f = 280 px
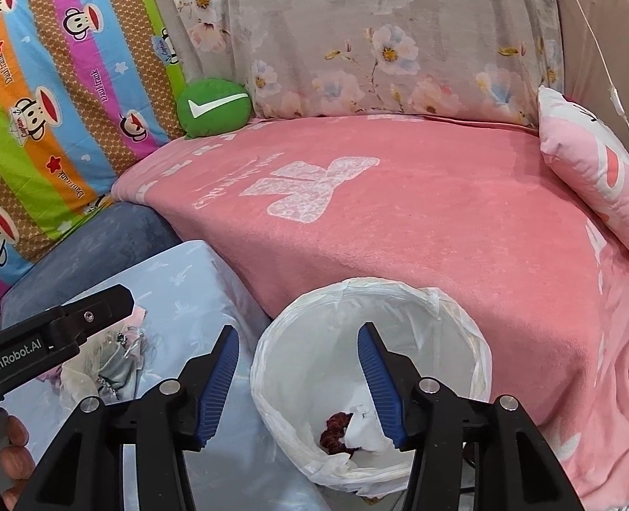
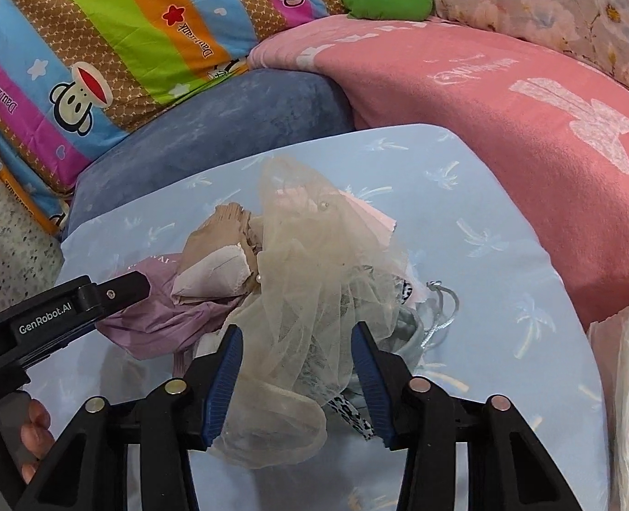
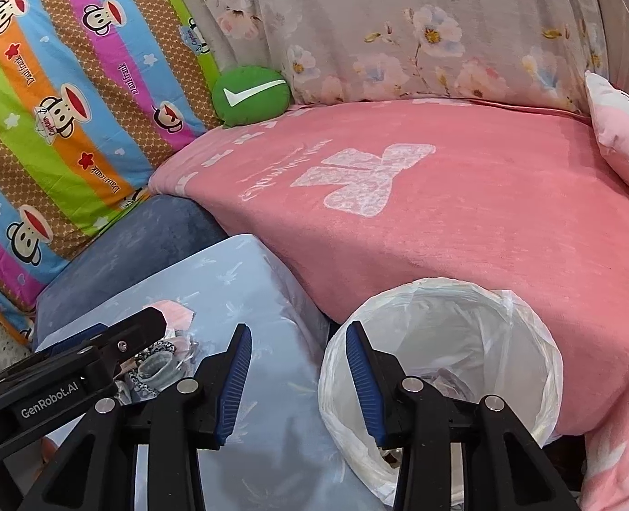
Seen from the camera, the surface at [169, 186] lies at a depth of 88.8 centimeters.
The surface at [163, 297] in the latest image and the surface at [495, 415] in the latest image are 52.8 centimeters apart.
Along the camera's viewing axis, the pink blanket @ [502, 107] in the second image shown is 26.6 centimeters out.
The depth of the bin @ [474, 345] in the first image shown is 26.1 centimeters.
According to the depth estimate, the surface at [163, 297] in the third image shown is 47.1 centimeters from the camera.
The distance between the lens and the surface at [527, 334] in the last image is 24.0 centimeters.
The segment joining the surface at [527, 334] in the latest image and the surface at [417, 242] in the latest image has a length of 18.3 centimeters.
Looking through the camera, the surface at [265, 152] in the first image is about 77.8 centimeters away.
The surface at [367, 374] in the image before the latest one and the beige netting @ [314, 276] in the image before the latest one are 6.2 centimeters apart.
